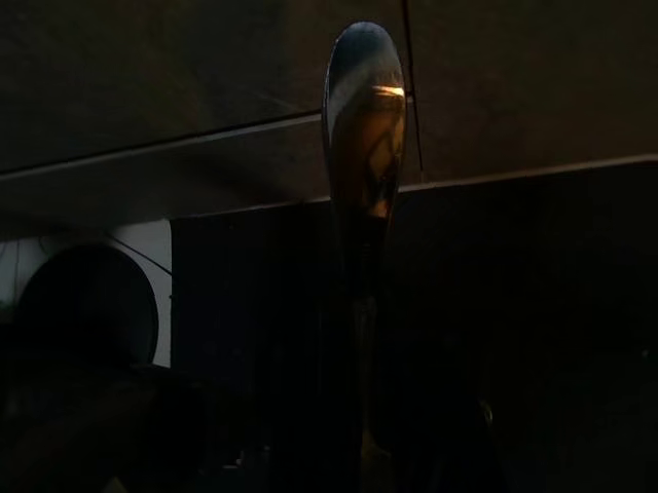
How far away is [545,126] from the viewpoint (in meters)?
0.42

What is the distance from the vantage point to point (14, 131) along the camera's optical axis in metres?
0.37

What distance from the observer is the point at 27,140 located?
1.274 feet

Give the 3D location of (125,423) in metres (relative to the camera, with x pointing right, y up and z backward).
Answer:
(-0.156, -0.141, -0.317)

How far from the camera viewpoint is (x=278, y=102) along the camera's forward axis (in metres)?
0.35

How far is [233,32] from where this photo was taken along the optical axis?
0.26 m

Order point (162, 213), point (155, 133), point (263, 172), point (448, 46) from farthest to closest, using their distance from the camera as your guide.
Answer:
point (162, 213), point (263, 172), point (155, 133), point (448, 46)

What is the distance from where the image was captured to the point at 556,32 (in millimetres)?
274

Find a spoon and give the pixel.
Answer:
(362,123)

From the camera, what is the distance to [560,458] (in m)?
0.52

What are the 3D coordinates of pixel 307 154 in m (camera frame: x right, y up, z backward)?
(-0.023, 0.095, -0.459)

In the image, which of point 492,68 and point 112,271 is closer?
point 492,68

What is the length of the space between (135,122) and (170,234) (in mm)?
413

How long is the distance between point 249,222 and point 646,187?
0.58 metres

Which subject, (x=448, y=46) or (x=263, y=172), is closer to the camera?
(x=448, y=46)

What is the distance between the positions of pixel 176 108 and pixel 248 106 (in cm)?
6.0

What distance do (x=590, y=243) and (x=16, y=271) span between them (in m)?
1.01

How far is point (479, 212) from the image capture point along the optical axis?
1.944ft
